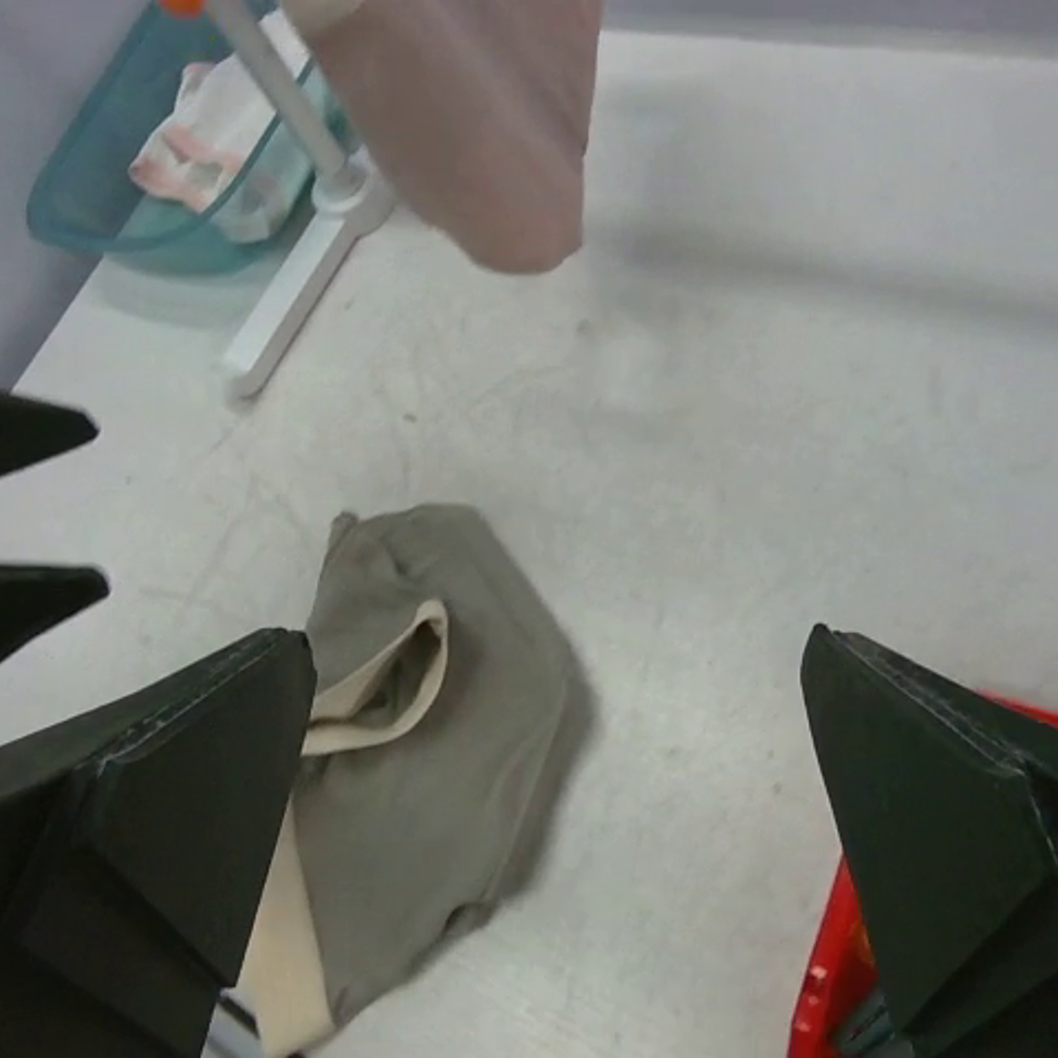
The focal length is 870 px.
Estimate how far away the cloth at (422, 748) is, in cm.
46.4
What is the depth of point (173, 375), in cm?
67.2
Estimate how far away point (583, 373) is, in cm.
54.8
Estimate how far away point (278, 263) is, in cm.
67.9
